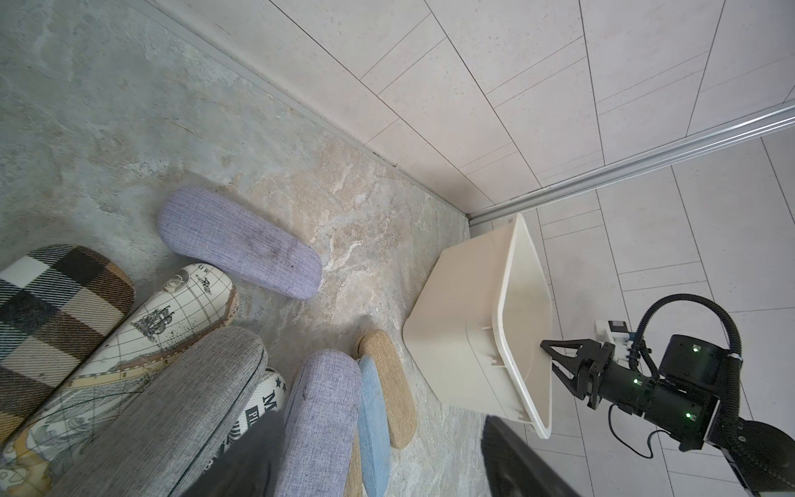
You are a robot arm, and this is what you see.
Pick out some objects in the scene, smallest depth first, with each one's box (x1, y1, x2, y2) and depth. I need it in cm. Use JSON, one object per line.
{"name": "gray fabric cushion", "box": [49, 326, 267, 497], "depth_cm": 15.6}
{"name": "white printed fabric cushion", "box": [0, 263, 239, 497], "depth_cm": 22.1}
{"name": "gray fabric cushion", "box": [275, 350, 361, 497], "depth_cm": 22.2}
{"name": "white printed fabric cushion", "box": [205, 368, 287, 471], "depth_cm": 22.4}
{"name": "gray fabric cushion", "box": [158, 187, 322, 300], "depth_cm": 23.6}
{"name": "blue fabric cushion", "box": [358, 355, 391, 497], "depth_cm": 31.9}
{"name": "brown fabric cushion", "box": [358, 330, 417, 449], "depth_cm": 38.7}

